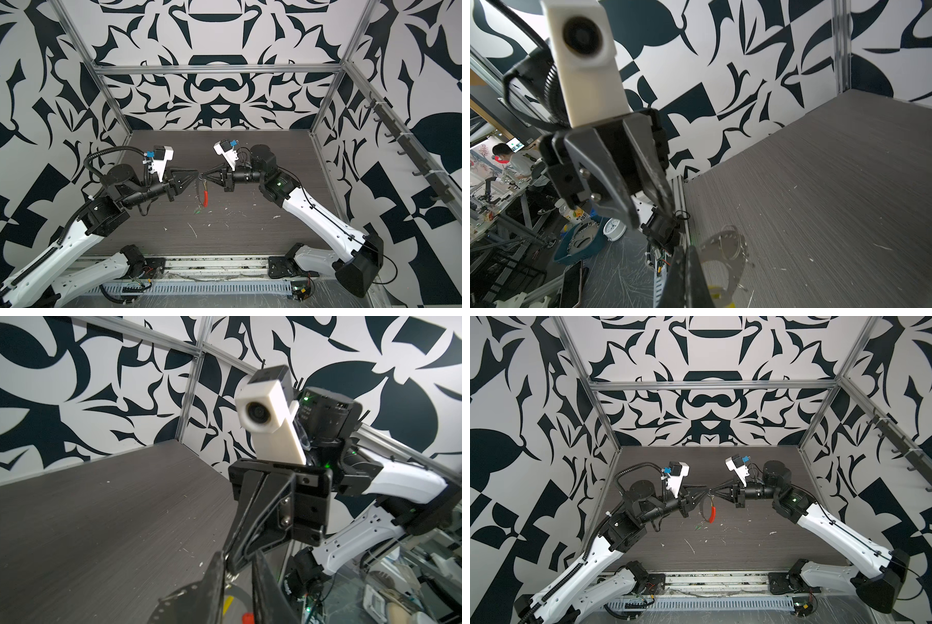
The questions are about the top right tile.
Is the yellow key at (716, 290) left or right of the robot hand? Confirmed: right.
